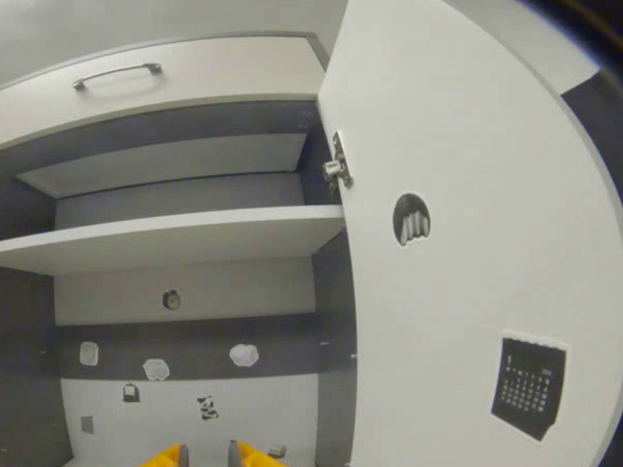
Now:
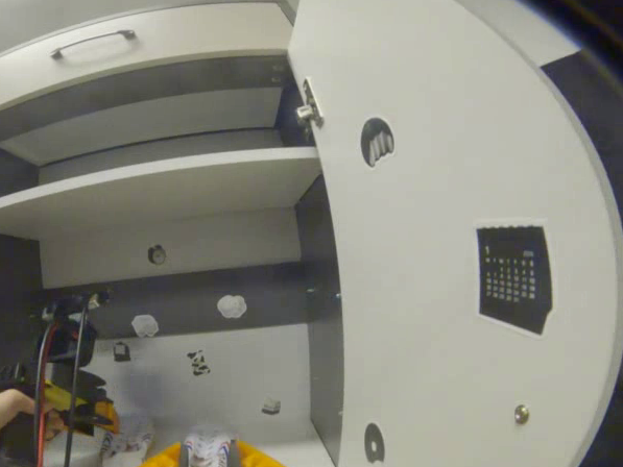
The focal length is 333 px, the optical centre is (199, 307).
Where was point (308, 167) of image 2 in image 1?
[331, 224]
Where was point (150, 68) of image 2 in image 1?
[176, 108]
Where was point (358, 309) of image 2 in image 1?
[374, 377]
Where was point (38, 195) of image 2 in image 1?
[57, 239]
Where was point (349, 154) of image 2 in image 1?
[378, 226]
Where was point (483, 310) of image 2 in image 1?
[495, 410]
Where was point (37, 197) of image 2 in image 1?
[55, 241]
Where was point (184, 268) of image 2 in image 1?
[198, 313]
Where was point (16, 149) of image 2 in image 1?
[35, 181]
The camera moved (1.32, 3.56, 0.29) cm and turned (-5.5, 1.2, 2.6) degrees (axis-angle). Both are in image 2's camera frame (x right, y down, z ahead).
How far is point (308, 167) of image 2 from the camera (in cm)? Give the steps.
In image 1: (331, 224)
Lens distortion: too large to triangulate
Depth by eye ≈ 33.0 cm
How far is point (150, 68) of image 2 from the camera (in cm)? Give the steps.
In image 1: (176, 108)
Lens distortion: too large to triangulate
Depth by eye ≈ 30.3 cm
